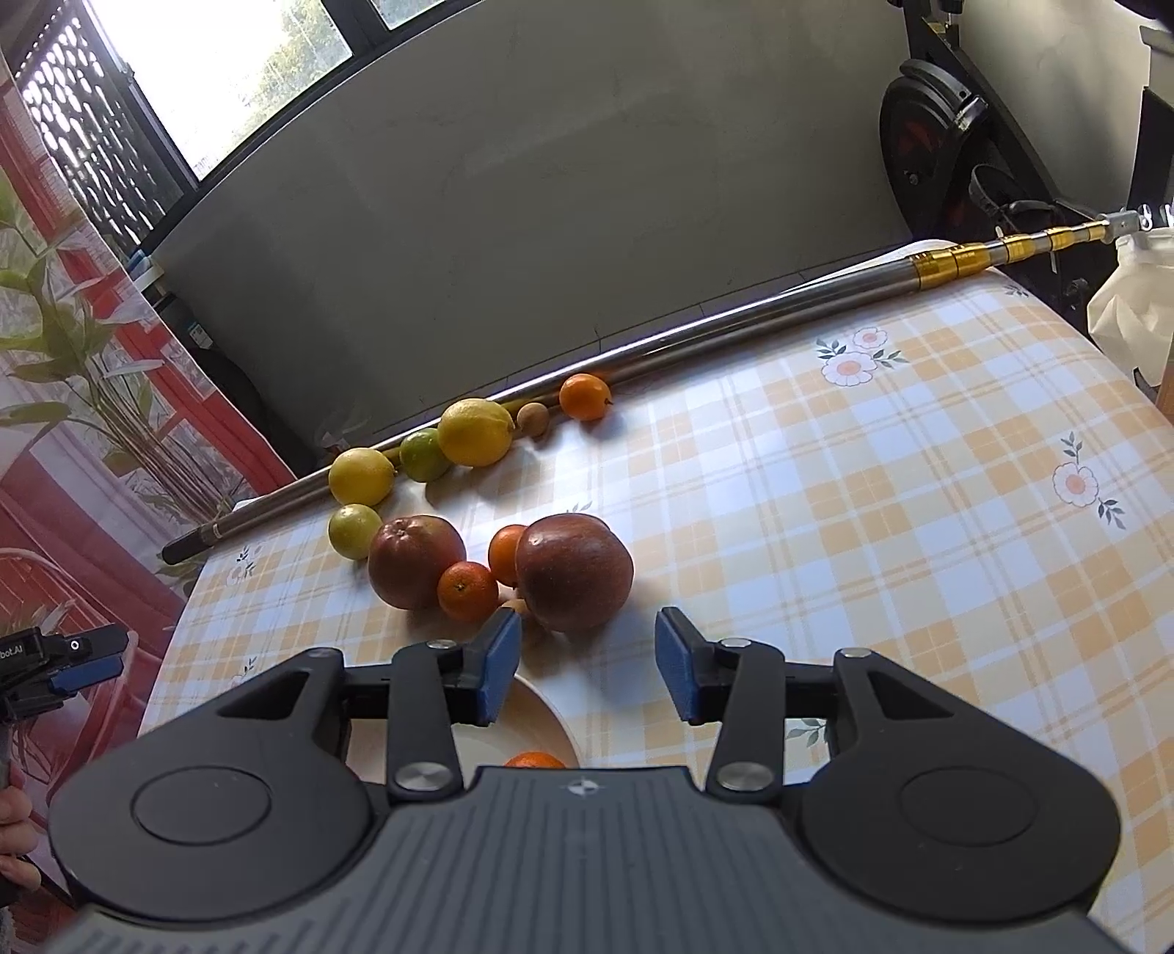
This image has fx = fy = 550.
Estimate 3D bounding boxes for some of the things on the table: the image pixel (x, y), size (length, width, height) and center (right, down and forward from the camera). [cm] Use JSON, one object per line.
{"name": "reddish-brown round fruit", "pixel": [574, 574], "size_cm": [5.5, 4.3, 6.0], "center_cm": [-0.3, 5.7, 28.1]}

